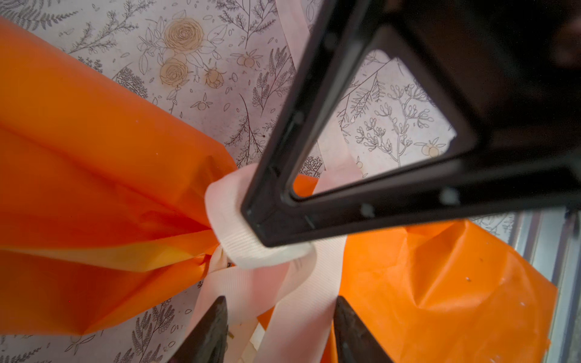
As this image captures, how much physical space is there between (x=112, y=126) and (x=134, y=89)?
0.113 m

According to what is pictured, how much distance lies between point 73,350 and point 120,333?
36 millimetres

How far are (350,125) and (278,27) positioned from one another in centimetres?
12.5

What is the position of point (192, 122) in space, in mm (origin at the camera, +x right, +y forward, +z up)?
(-85, 192, 60)

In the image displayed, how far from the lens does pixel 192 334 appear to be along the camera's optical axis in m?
0.071

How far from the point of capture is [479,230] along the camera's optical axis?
11.2 cm

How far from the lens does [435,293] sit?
11.2cm

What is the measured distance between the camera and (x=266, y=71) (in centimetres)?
20.5

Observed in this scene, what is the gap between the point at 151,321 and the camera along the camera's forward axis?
0.163m

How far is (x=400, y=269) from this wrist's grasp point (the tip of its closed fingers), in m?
0.073

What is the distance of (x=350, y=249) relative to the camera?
115 millimetres

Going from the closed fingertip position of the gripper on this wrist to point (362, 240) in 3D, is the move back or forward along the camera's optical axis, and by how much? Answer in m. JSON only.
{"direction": "forward", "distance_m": 0.023}

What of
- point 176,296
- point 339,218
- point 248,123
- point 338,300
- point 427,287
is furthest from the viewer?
point 248,123

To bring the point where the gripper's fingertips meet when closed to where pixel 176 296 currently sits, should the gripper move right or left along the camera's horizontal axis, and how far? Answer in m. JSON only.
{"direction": "left", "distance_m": 0.085}

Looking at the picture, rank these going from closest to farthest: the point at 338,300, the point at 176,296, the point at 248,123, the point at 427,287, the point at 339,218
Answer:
the point at 339,218 → the point at 338,300 → the point at 427,287 → the point at 176,296 → the point at 248,123

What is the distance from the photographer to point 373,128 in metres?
0.201

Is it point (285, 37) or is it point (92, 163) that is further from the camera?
point (285, 37)

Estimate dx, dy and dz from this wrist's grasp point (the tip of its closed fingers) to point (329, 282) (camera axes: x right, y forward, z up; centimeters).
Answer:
(2.2, -0.6, 1.3)

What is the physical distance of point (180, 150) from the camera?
0.120 meters

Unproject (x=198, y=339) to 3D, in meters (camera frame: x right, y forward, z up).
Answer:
(-0.028, 0.068, -0.047)

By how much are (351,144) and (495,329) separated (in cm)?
14.9

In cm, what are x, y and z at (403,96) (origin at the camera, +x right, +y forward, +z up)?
(12.6, 20.9, 9.0)

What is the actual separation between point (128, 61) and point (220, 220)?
227mm

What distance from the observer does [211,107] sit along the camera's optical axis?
19.6 centimetres

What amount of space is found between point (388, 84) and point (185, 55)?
0.684ft

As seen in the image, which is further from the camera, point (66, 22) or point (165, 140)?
point (66, 22)

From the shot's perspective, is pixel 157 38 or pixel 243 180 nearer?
pixel 243 180
